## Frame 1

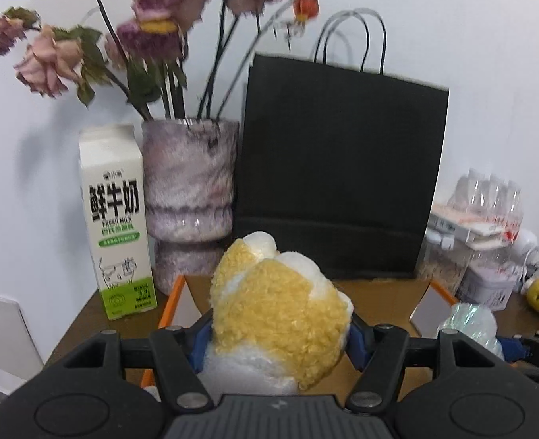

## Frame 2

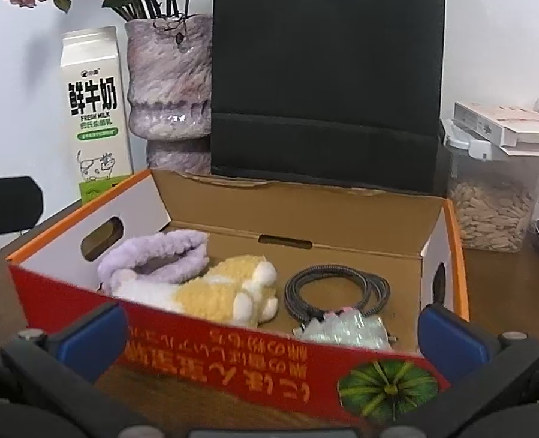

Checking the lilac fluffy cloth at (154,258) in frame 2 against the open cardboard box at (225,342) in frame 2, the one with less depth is the open cardboard box.
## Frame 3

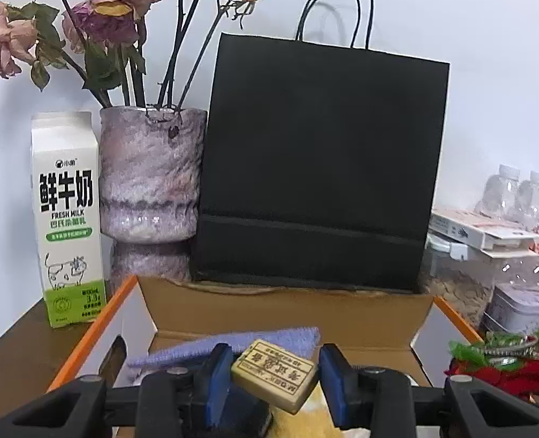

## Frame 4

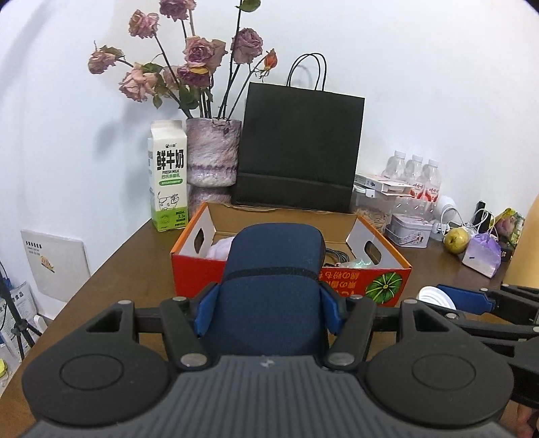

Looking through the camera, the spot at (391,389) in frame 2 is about 9.3 inches away.
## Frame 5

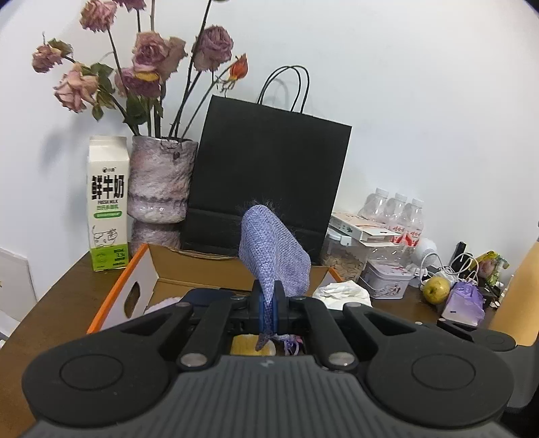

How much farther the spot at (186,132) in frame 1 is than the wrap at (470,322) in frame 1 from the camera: 5.9 inches.
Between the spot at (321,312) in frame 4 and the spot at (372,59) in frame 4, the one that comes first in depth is the spot at (321,312) in frame 4.
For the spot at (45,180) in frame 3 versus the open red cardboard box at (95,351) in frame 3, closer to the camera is the open red cardboard box at (95,351) in frame 3.
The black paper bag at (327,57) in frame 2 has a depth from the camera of 17.0 inches.
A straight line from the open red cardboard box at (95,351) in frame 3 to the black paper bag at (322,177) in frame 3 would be 11.1 inches long.
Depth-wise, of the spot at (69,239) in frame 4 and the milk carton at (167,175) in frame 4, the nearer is the milk carton at (167,175) in frame 4.
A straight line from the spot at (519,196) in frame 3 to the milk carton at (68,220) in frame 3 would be 24.2 inches long.
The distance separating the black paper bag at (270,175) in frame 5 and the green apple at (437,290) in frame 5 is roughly 18.5 inches.
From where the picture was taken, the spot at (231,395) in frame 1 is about 2.3 inches away.
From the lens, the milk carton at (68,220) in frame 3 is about 15.1 inches away.
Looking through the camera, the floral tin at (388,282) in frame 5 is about 19.5 inches away.
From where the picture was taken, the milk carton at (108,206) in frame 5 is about 14.1 inches away.
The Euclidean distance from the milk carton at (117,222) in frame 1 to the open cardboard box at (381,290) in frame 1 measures 13.0 inches.
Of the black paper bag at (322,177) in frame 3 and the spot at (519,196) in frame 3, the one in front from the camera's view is the black paper bag at (322,177) in frame 3.
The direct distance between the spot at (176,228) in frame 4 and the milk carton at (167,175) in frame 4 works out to 4.8 inches.
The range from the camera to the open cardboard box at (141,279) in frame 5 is 13.2 inches.
